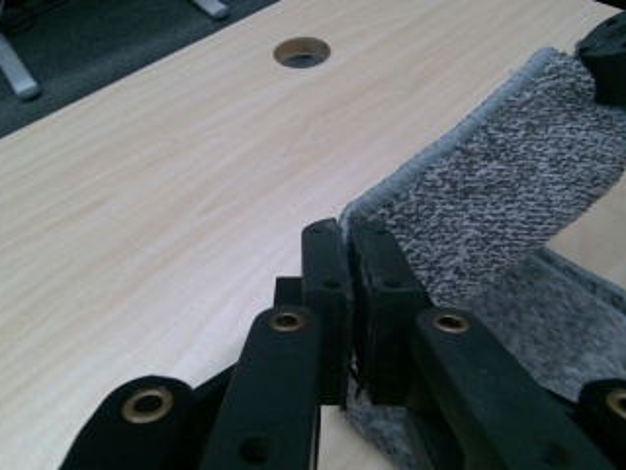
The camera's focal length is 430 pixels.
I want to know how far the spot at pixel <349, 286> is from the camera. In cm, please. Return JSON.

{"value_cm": 8.2}

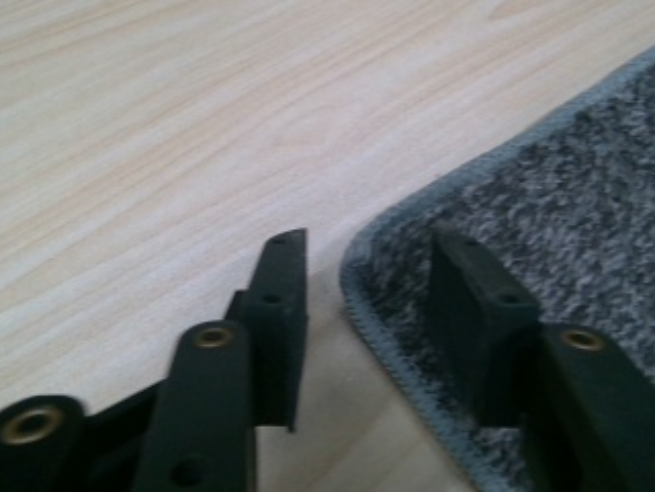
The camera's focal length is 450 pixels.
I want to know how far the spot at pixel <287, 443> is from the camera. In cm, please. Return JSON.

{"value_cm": 10.1}

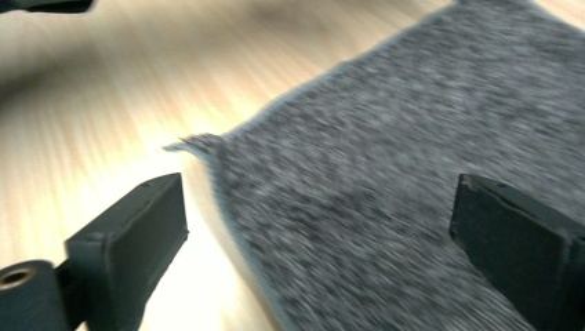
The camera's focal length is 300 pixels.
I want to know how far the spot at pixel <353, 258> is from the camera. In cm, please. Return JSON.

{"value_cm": 14.6}

